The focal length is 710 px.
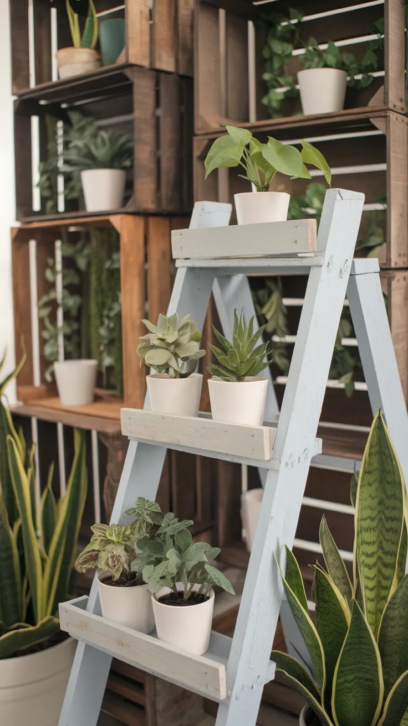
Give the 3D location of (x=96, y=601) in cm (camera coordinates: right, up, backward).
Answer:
(-21, -46, -137)

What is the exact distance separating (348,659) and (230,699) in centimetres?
20

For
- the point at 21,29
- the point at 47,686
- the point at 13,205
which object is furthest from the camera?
the point at 13,205

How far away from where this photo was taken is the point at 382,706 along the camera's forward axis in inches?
46.3

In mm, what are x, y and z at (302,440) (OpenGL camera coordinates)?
(167, -131, -1203)

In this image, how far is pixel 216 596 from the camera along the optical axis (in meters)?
1.86

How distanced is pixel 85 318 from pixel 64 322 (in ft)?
0.25

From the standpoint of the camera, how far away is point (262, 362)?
1.27 m

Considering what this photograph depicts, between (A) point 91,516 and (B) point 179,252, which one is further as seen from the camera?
(A) point 91,516

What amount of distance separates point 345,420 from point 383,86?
860 mm

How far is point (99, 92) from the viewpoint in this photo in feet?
7.20

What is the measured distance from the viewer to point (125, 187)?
2.15 m

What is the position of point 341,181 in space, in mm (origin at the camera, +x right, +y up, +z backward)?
(365, 483, -1876)

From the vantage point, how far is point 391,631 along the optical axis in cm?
118

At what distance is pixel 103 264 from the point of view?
224 centimetres

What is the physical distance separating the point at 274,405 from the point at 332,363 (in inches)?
9.6

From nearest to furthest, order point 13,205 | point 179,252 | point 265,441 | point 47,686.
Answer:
1. point 265,441
2. point 179,252
3. point 47,686
4. point 13,205

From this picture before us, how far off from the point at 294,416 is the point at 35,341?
1628mm

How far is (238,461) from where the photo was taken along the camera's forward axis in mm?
1196

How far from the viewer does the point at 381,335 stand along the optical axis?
4.55ft

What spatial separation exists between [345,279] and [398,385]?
298 millimetres

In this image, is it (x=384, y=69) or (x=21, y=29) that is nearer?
(x=384, y=69)

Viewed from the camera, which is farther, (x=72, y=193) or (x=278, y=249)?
(x=72, y=193)
